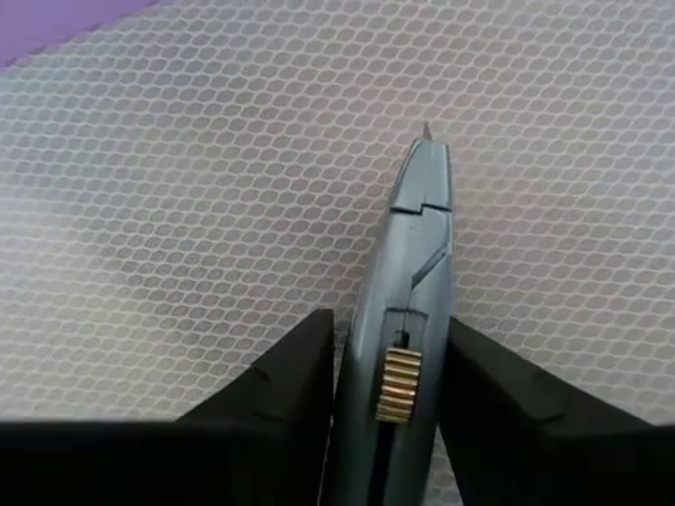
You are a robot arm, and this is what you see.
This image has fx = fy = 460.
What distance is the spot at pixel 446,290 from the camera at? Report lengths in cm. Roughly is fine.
The spot at pixel 446,290 sits 8 centimeters from the camera.
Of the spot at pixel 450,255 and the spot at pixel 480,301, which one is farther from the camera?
Of the spot at pixel 480,301 and the spot at pixel 450,255, the more remote from the camera is the spot at pixel 480,301.
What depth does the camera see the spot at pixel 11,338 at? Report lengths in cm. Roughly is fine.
From the lens, the spot at pixel 11,338 is about 12 centimeters away.
